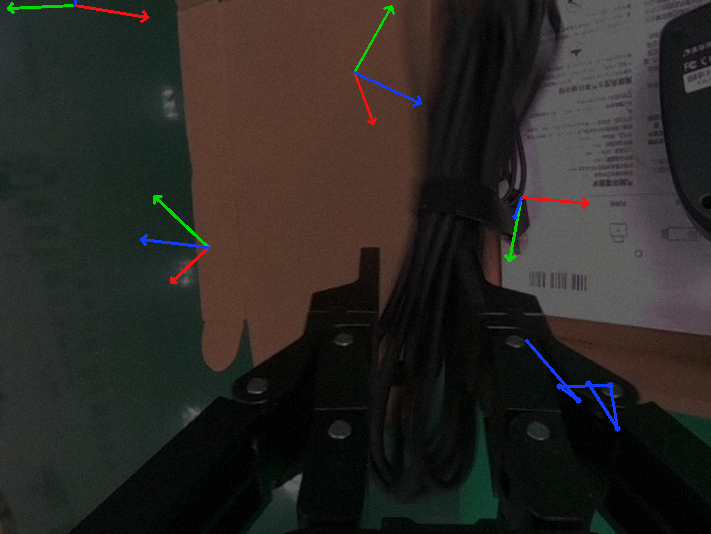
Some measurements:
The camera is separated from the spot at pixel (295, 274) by 0.381 m.
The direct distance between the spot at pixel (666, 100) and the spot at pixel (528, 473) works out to 0.193 m.
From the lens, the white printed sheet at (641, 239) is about 0.266 m away.
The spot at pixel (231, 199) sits 0.416 m from the camera.
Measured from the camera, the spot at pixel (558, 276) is 0.299 m away.
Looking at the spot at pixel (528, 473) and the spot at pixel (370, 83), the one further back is the spot at pixel (370, 83).
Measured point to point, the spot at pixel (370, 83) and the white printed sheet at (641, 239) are 0.173 m apart.
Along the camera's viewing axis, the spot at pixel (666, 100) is 0.219 m out.
